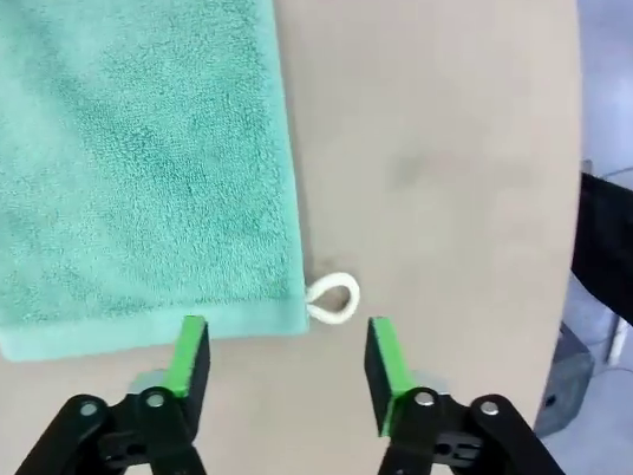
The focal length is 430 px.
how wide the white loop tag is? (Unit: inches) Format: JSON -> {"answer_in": 1.1}
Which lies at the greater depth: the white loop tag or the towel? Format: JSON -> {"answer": "white loop tag"}
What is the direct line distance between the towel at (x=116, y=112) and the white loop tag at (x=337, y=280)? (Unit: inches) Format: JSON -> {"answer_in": 5.3}
